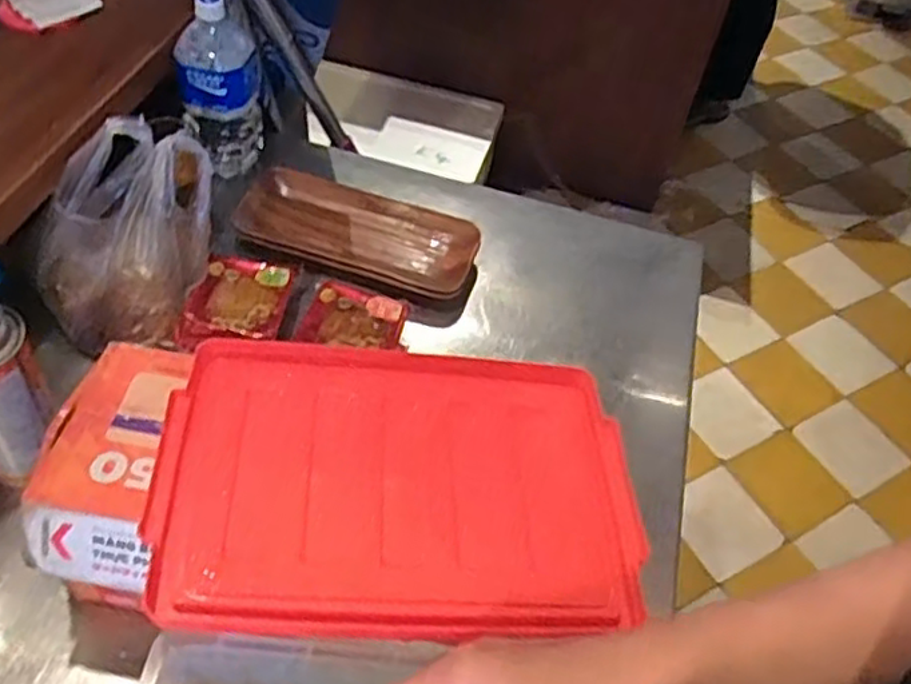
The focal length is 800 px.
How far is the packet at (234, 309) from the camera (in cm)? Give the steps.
Edges: (176, 345), (294, 272)
Physical span ≈ 13.9 cm
Span in the image = √((294 - 176)² + (345 - 272)²) = 139 px
Distance = focal length · physical span / span in the image = 800 · 13.9 / 139 = 80.0 cm
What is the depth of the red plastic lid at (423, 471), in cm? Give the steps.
Edges: (142, 516), (647, 541)
Physical span ≈ 34.8 cm
Span in the image = √((647 - 142)² + (541 - 516)²) = 506 px
Distance = focal length · physical span / span in the image = 800 · 34.8 / 506 = 55.0 cm
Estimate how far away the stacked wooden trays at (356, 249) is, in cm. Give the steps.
Edges: (240, 198), (475, 277)
Physical span ≈ 27.8 cm
Span in the image = √((475 - 240)² + (277 - 198)²) = 248 px
Distance = focal length · physical span / span in the image = 800 · 27.8 / 248 = 89.7 cm
